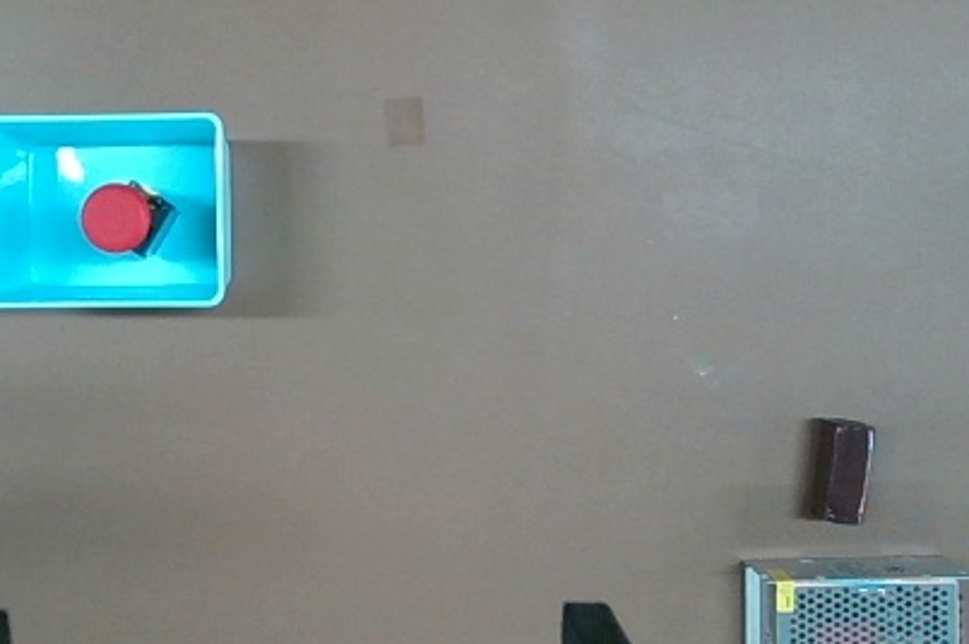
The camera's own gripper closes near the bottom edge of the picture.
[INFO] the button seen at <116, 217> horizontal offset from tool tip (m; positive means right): -0.117
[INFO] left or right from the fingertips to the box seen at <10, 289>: left
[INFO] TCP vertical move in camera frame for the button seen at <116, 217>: up
